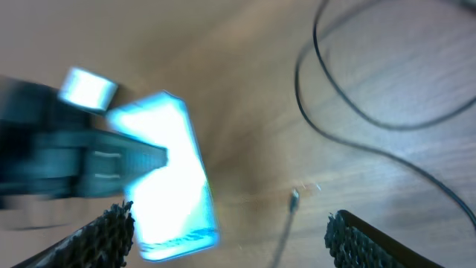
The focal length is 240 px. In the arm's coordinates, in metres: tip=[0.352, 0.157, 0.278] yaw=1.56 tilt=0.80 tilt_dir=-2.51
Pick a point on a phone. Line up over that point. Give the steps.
Phone: at (169, 193)
Where the gripper would land: (344, 190)
Gap right in the picture ≈ -0.130 m
Gap up in the picture ≈ 0.002 m
Picture right, in the arm's axes = (cos(yaw), sin(yaw)) = (cos(1.56), sin(1.56)) = (0.011, 1.000)
Picture up, in the arm's axes = (-sin(yaw), cos(yaw)) = (-1.000, 0.011)
Move = gap right * picture right + gap up * picture up = -0.130 * (0.011, 1.000) + 0.002 * (-1.000, 0.011) = (-0.003, -0.130) m
New position = tip + move = (0.352, 0.157) + (-0.003, -0.130) = (0.349, 0.027) m
Distance to move = sqrt((-0.003)^2 + (-0.130)^2) = 0.130 m
Lined up already (within 0.02 m)? 0.130 >= 0.02, so no
